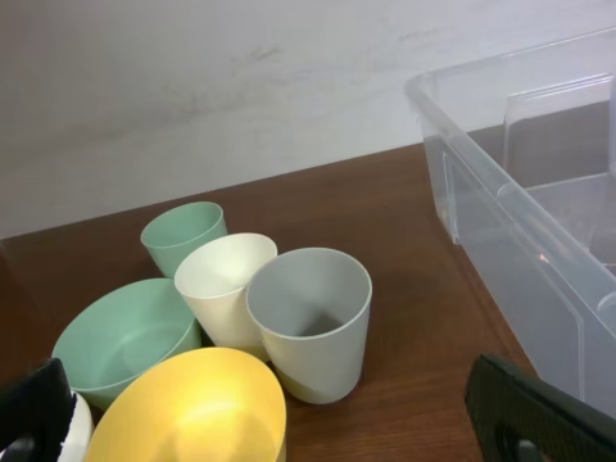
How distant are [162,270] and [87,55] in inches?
14.10

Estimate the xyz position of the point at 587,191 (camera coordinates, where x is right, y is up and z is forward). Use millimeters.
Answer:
(250, 35, 394)

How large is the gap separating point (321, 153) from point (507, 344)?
39.2cm

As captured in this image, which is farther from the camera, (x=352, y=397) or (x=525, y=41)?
(x=525, y=41)

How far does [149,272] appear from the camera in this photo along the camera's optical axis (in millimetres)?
472

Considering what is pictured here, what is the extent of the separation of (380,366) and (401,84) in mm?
404

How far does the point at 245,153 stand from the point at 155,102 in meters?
0.144

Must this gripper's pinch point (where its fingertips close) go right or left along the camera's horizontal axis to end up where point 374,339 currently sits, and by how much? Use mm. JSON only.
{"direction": "right", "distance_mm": 58}

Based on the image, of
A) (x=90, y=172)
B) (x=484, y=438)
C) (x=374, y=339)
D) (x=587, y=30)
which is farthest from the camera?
(x=90, y=172)

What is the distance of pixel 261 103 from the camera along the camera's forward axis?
22.60 inches

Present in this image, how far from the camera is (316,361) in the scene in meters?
0.233

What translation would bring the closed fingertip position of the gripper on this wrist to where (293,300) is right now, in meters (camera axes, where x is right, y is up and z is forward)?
(-0.002, -0.014, 0.193)

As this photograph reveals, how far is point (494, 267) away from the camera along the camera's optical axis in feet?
0.988

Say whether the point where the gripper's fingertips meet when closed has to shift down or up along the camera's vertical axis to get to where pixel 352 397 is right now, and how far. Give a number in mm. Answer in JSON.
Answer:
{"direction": "down", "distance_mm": 77}

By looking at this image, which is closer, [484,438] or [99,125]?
[484,438]

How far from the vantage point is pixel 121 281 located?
1.539 ft

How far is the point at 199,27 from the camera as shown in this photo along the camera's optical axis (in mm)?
523

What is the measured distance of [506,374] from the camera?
0.279ft

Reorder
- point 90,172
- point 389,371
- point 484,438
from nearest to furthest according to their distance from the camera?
point 484,438 < point 389,371 < point 90,172

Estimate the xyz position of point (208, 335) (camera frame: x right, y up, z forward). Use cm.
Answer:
(-7.3, -7.6, 29.9)

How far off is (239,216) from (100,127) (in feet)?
0.825

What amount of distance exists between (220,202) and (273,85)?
0.178m

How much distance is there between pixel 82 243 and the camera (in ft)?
1.913

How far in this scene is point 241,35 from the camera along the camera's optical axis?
53.0 cm

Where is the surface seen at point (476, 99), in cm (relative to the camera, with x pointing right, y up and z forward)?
(16.3, 12.8, 41.8)

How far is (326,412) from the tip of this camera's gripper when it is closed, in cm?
19.9

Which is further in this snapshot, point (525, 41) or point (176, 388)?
point (525, 41)
